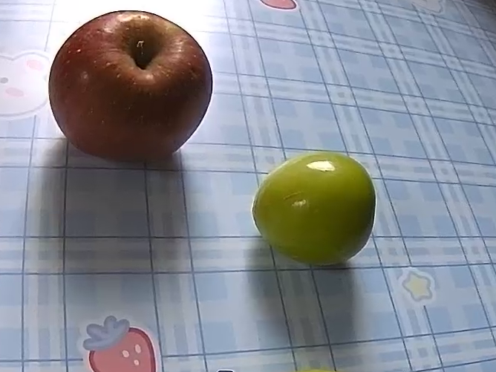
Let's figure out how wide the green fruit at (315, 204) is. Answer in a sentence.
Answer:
The real-world width of the green fruit at (315, 204) is close to 4.8 cm.
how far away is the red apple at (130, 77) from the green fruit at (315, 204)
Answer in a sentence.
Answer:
Measured point to point, the green fruit at (315, 204) and the red apple at (130, 77) are 8.4 cm apart.
